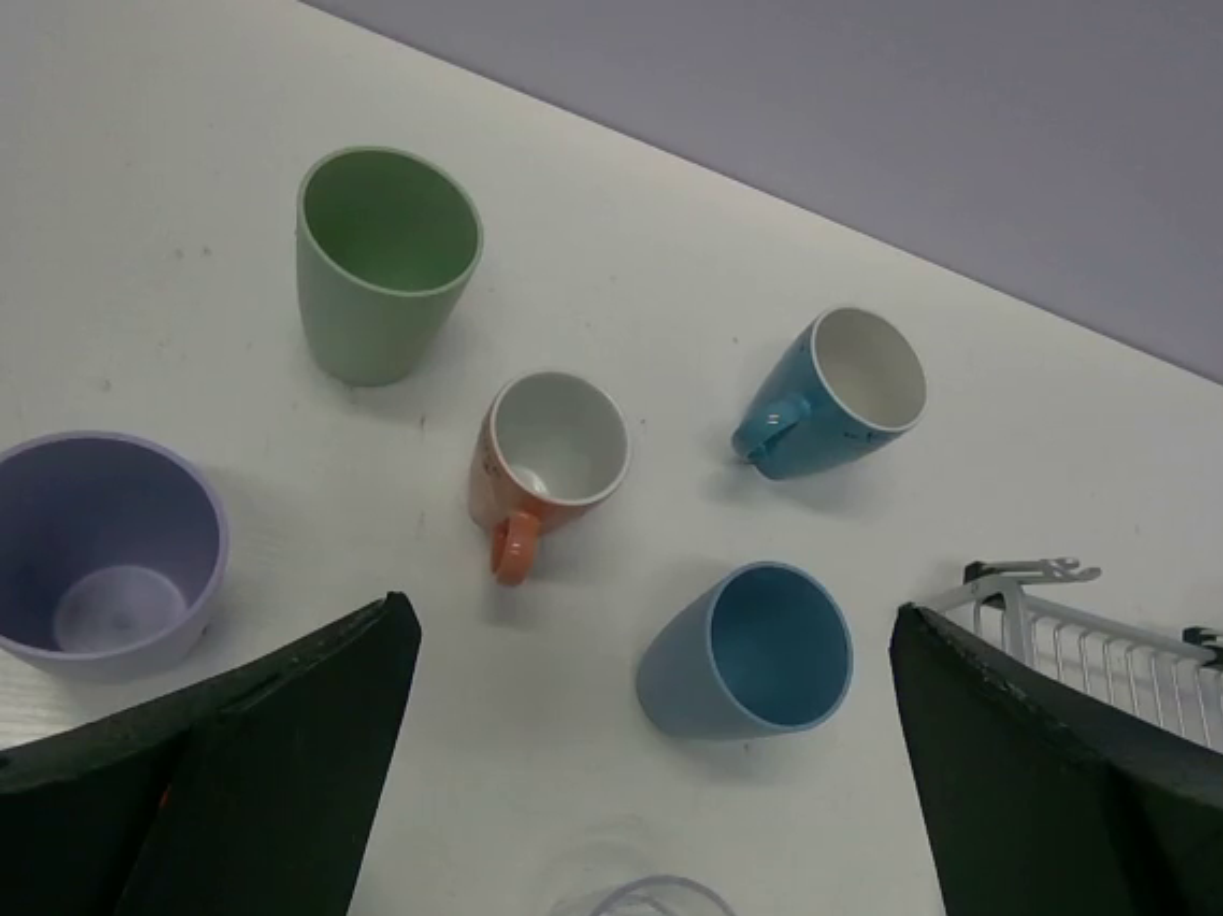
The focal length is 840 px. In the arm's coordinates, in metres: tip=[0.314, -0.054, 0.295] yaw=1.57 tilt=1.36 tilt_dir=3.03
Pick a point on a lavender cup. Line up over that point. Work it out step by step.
Lavender cup: at (108, 549)
Where the gripper would land: (382, 801)
Error right in the image ≈ -0.128 m
Error up in the image ≈ 0.088 m
Image right, in the arm's axes = (cos(yaw), sin(yaw)) = (cos(1.57), sin(1.57)) = (0.001, 1.000)
Image up, in the arm's axes = (-sin(yaw), cos(yaw)) = (-1.000, 0.001)
Move = error right × image right + error up × image up = -0.128 × (0.001, 1.000) + 0.088 × (-1.000, 0.001) = (-0.088, -0.128) m
Target = tip + move = (0.314, -0.054) + (-0.088, -0.128) = (0.226, -0.182) m
Distance to move = √((-0.088)² + (-0.128)²) = 0.155 m
Lined up already (within 0.02 m)? 0.155 ≥ 0.02, so no
